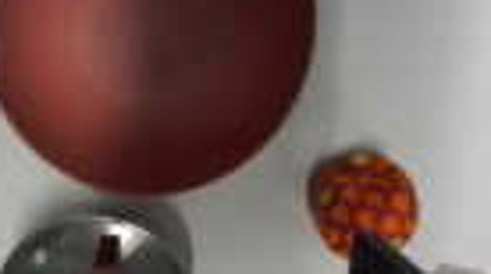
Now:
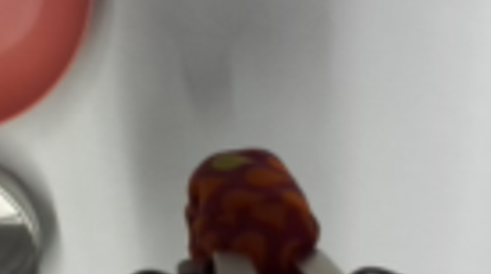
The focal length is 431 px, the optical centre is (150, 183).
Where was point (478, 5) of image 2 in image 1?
out of view
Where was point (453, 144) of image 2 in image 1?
out of view
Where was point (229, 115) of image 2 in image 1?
hidden
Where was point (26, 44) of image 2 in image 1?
[193, 103]
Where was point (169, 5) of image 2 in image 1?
[338, 72]
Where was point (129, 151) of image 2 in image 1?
[276, 209]
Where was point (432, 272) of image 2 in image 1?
out of view
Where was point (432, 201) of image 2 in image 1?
out of view
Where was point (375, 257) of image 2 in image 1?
out of view
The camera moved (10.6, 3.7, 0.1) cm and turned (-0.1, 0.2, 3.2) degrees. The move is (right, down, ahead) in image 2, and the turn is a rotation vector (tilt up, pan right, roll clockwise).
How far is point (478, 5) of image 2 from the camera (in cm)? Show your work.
Match in image 1: out of view, so can't triangulate
Depth ≈ 28.3 cm
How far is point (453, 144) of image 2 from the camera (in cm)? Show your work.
Match in image 1: out of view, so can't triangulate
Depth ≈ 31.1 cm
